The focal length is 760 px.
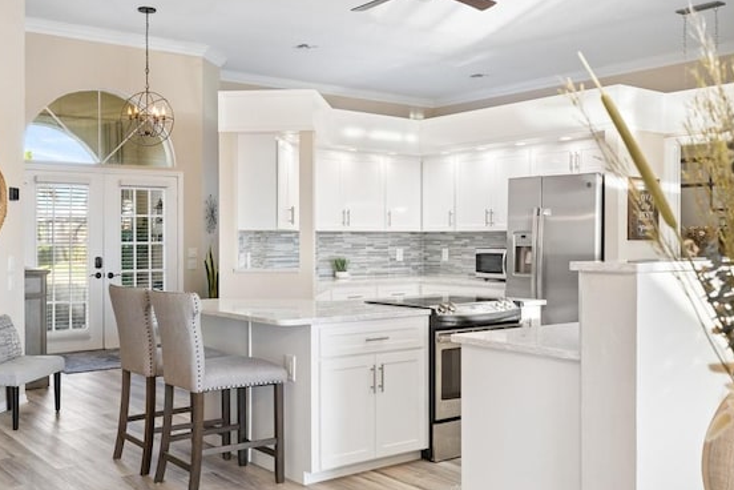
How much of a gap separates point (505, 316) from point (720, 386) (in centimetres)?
223

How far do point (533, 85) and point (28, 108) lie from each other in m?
5.67

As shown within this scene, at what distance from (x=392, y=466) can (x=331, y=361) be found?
30.0 inches

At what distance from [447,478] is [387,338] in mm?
795

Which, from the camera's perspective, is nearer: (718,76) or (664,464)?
(718,76)

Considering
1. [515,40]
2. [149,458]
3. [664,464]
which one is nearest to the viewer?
[664,464]

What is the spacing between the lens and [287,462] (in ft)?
13.2

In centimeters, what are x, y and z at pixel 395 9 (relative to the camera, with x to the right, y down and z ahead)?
(24, -200, 650)

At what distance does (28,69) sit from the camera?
729 cm

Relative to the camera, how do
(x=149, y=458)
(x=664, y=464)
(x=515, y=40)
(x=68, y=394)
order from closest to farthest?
(x=664, y=464) < (x=149, y=458) < (x=68, y=394) < (x=515, y=40)

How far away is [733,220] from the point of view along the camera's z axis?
2.86 feet

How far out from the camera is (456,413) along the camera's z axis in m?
4.42

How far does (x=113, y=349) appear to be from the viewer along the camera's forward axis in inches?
327

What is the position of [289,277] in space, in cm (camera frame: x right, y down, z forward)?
(-65, 27, 637)

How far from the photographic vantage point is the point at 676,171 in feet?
22.2

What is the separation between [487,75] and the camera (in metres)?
8.93

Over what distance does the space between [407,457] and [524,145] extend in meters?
3.97

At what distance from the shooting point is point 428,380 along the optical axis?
431 centimetres

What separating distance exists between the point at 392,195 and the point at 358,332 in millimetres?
4281

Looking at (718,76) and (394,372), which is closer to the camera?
(718,76)

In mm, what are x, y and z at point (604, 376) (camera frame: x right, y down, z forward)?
(716, 395, 2306)

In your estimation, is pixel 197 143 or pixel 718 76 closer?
pixel 718 76

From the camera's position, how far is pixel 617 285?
224 cm
